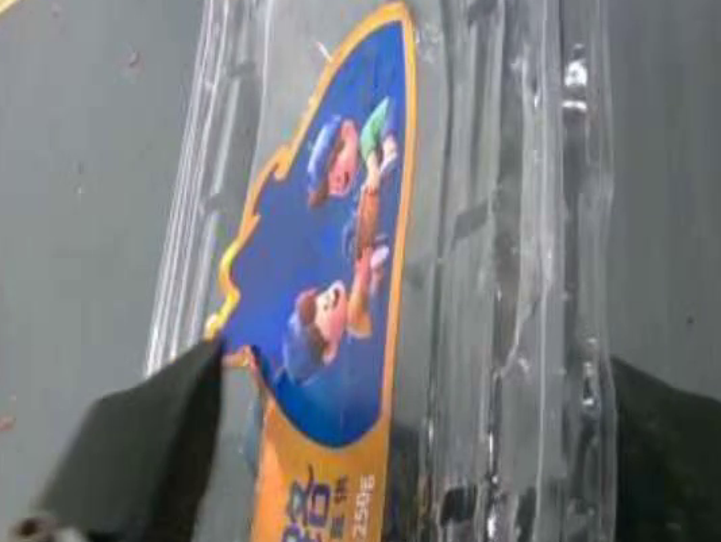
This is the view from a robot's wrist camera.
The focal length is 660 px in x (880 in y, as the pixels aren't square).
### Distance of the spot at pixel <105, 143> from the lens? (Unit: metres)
Roughly 0.295 m.

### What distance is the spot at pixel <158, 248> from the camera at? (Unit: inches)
Roughly 9.5 in.

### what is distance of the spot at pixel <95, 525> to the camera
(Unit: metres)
Roughly 0.080 m.

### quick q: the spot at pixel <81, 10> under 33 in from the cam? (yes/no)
Yes.

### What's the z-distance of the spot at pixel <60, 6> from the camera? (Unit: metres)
Roughly 0.387 m.

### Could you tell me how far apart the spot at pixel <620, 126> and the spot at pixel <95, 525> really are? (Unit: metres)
Roughly 0.133 m.

